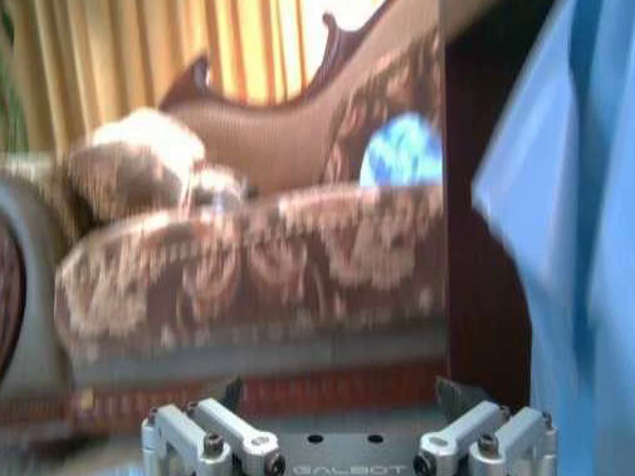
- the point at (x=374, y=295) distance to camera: 0.892 m
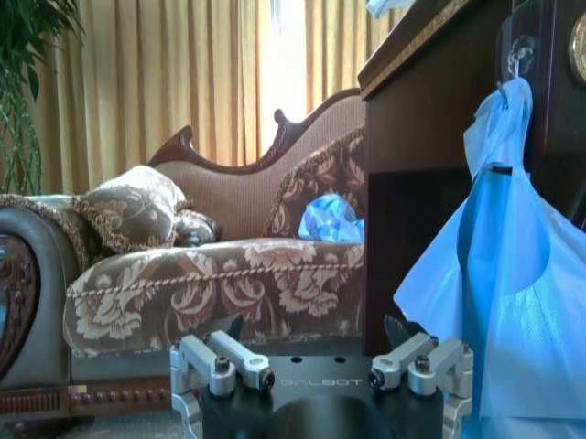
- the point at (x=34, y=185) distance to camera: 1.913 m
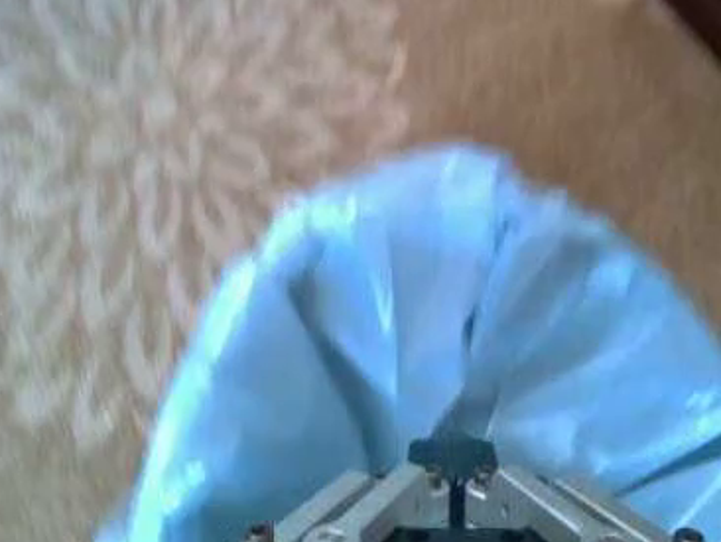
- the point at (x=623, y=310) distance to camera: 0.234 m
